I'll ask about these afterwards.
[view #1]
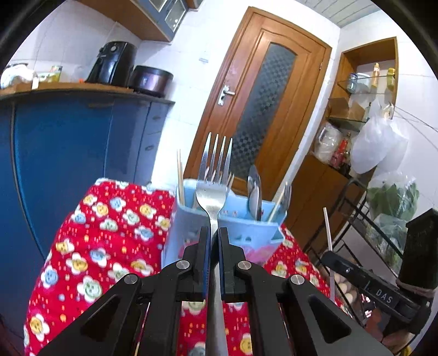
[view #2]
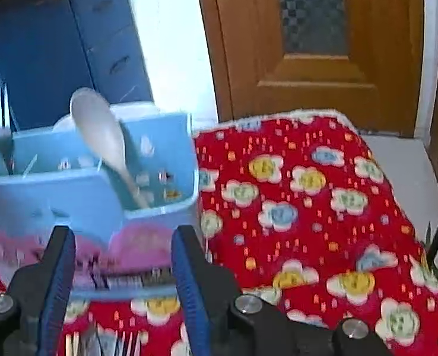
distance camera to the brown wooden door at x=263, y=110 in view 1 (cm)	126.0
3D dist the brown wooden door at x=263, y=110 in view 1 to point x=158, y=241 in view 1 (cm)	131.4
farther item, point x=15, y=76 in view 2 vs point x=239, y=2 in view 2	point x=239, y=2 in view 2
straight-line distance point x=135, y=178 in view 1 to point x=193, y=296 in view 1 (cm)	121.9
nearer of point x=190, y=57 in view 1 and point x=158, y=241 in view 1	point x=158, y=241 in view 1
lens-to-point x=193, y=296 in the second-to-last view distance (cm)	6.6
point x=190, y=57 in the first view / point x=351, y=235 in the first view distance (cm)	161.2
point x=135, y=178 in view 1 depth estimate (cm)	113.6
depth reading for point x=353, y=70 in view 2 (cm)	131.1
